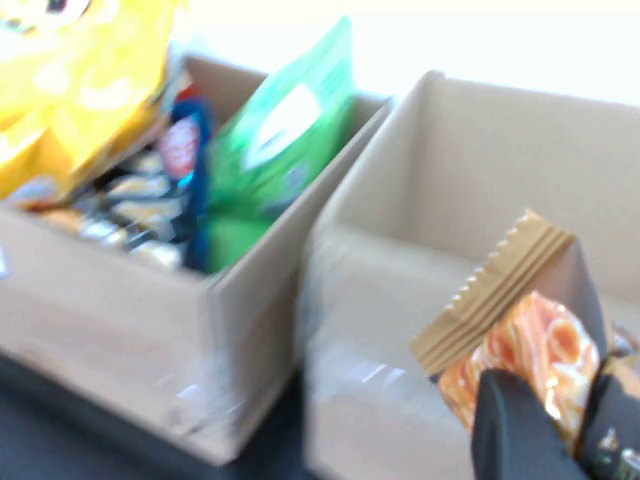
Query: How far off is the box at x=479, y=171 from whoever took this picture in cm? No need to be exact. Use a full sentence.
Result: The camera is separated from the box at x=479, y=171 by 40 centimetres.
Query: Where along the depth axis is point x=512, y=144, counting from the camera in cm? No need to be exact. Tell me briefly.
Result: The depth at point x=512, y=144 is 38 centimetres.
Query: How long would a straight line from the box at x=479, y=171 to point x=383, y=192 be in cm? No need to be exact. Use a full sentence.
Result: distance from the box at x=479, y=171 to point x=383, y=192 is roughly 7 centimetres
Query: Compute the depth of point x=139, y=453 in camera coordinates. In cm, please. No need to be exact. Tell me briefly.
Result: The z-distance from the camera to point x=139, y=453 is 38 centimetres.
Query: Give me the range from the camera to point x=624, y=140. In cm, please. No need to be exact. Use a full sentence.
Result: In this image, the depth of point x=624, y=140 is roughly 35 centimetres.
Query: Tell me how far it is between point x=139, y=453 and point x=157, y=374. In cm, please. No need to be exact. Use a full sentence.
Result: Measured point to point, point x=139, y=453 and point x=157, y=374 are 6 centimetres apart.
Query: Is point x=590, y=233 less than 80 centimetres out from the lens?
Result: Yes
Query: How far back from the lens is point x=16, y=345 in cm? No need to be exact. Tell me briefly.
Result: The depth at point x=16, y=345 is 41 centimetres.
